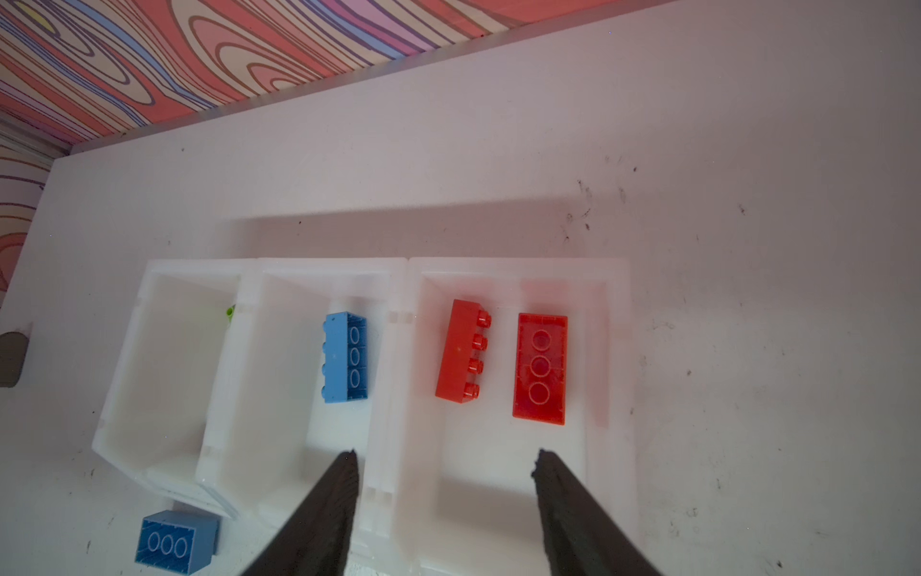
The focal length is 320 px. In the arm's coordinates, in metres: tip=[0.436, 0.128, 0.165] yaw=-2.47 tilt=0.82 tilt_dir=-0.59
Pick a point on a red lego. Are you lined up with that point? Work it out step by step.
Red lego: pixel (462, 365)
Going straight down, the gripper lands at: (504, 425)
Error right in the picture ≈ -0.021 m
Error up in the picture ≈ 0.037 m
Picture right, in the arm's axes = (cos(yaw), sin(yaw)) = (cos(-2.47), sin(-2.47)) = (-0.783, -0.622)
Picture up, in the arm's axes = (-sin(yaw), cos(yaw)) = (0.622, -0.783)
Move = error right × picture right + error up × picture up = -0.021 × (-0.783, -0.622) + 0.037 × (0.622, -0.783) = (0.039, -0.016) m
Target = tip + move = (0.436, 0.128) + (0.039, -0.016) = (0.475, 0.112) m
Length of the move = √(0.039² + (-0.016)²) = 0.042 m
Lined up (within 0.02 m)? 0.042 ≥ 0.02, so no
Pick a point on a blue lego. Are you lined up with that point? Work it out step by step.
Blue lego: pixel (343, 327)
Going straight down, the gripper lands at: (504, 425)
Error right in the picture ≈ -0.115 m
Error up in the picture ≈ 0.067 m
Picture right, in the arm's axes = (cos(yaw), sin(yaw)) = (cos(-2.47), sin(-2.47)) = (-0.783, -0.622)
Picture up, in the arm's axes = (-sin(yaw), cos(yaw)) = (0.622, -0.783)
Move = error right × picture right + error up × picture up = -0.115 × (-0.783, -0.622) + 0.067 × (0.622, -0.783) = (0.132, 0.019) m
Target = tip + move = (0.436, 0.128) + (0.132, 0.019) = (0.568, 0.147) m
Length of the move = √(0.132² + 0.019²) = 0.133 m
Lined up (within 0.02 m)? 0.133 ≥ 0.02, so no
